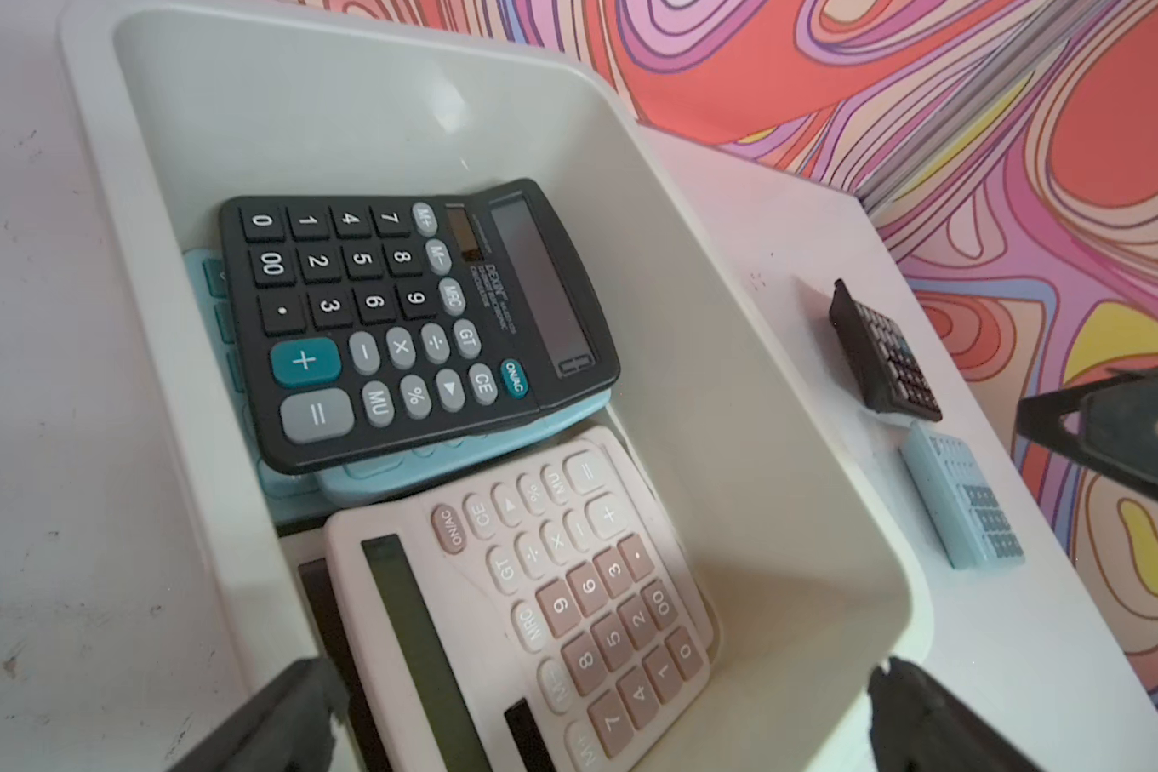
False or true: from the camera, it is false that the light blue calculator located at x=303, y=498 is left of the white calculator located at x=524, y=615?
False.

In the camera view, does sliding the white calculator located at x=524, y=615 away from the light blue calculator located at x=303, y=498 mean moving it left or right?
Right.

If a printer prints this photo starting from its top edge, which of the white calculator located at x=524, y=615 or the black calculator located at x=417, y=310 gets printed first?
The black calculator.

